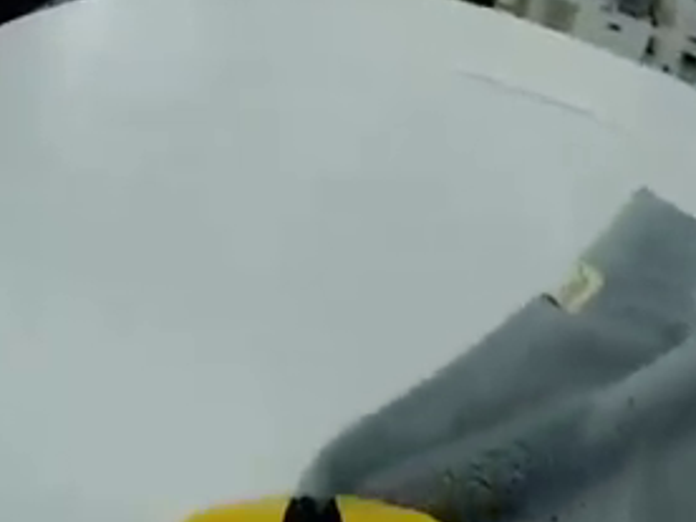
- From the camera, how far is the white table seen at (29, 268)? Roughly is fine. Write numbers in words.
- One hundred eighty-eight millimetres
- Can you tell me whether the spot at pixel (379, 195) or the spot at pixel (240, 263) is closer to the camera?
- The spot at pixel (240, 263)
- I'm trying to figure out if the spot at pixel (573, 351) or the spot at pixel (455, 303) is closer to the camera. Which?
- The spot at pixel (573, 351)
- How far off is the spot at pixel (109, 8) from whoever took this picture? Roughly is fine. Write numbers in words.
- Five hundred sixty-four millimetres
